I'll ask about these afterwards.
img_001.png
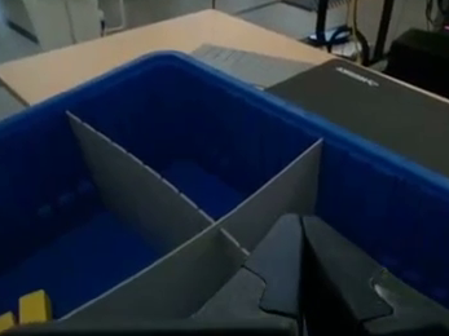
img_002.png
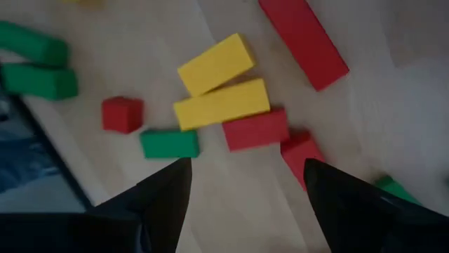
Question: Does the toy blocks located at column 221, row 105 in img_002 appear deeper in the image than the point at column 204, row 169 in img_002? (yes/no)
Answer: no

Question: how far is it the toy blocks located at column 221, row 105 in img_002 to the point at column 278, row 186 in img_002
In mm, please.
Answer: The point at column 278, row 186 in img_002 lies at a distance from the toy blocks located at column 221, row 105 in img_002 of about 107 millimetres.

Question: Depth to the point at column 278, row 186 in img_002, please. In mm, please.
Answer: The depth at the point at column 278, row 186 in img_002 is 241 millimetres.

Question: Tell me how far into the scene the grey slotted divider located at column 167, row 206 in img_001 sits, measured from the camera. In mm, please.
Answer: The range from the camera to the grey slotted divider located at column 167, row 206 in img_001 is 485 millimetres.

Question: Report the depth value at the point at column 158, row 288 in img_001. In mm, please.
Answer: Looking through the camera, the point at column 158, row 288 in img_001 is about 385 millimetres away.

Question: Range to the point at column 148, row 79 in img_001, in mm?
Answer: The distance between the lens and the point at column 148, row 79 in img_001 is 631 millimetres.

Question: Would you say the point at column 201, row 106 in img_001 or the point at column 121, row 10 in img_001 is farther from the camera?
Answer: Of the two, the point at column 201, row 106 in img_001 and the point at column 121, row 10 in img_001, the farther is the point at column 121, row 10 in img_001.

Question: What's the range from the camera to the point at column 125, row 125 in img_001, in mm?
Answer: Seen from the camera, the point at column 125, row 125 in img_001 lies at a depth of 638 millimetres.

